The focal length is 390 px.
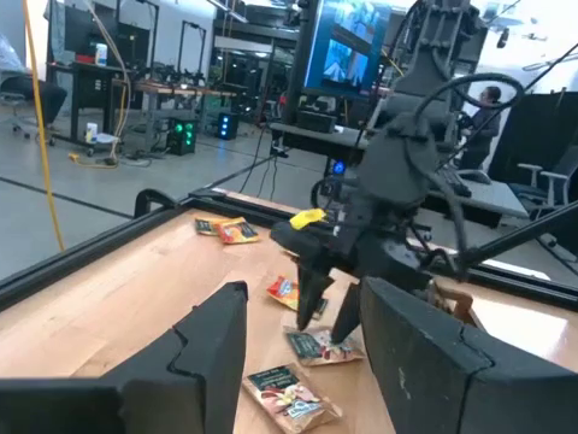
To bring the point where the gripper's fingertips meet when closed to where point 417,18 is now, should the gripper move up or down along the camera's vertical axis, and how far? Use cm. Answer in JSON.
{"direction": "up", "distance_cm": 26.2}

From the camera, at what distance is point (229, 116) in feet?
17.682

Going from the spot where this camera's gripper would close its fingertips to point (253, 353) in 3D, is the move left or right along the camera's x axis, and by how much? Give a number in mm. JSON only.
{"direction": "left", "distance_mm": 39}

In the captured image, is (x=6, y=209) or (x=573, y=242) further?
(x=573, y=242)

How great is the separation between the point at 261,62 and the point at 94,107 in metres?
2.110

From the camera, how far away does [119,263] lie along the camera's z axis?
497 millimetres

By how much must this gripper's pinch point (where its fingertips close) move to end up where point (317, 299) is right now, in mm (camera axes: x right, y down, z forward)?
(25, 64, 289)

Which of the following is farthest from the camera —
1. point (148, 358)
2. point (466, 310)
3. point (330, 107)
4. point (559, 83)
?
point (559, 83)

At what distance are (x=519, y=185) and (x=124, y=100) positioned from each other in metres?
4.510

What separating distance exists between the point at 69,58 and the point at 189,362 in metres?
4.547

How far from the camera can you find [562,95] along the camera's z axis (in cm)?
412.1

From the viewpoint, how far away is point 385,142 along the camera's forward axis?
33.1 cm

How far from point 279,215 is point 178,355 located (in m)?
0.719

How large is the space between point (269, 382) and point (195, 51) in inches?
201.88

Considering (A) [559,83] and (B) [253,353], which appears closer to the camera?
(B) [253,353]

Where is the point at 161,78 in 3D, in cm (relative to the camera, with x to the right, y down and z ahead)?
(-155.0, -167.9, 466.2)

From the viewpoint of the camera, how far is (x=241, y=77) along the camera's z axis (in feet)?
16.618

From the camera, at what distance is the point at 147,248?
21.90 inches

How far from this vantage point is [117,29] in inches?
155.71

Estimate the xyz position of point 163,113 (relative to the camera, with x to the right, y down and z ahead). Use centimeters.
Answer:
(-159.5, -130.2, 484.7)

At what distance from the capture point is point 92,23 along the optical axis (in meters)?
3.751

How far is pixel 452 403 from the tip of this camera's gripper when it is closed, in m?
0.052

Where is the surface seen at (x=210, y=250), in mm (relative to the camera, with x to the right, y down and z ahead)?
(-123, 51, 598)

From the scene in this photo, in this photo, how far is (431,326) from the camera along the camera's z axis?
0.075 meters

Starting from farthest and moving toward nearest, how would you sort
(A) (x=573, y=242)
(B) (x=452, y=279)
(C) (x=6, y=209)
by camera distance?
(A) (x=573, y=242) → (C) (x=6, y=209) → (B) (x=452, y=279)

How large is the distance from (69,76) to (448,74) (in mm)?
4696

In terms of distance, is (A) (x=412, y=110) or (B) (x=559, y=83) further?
(B) (x=559, y=83)
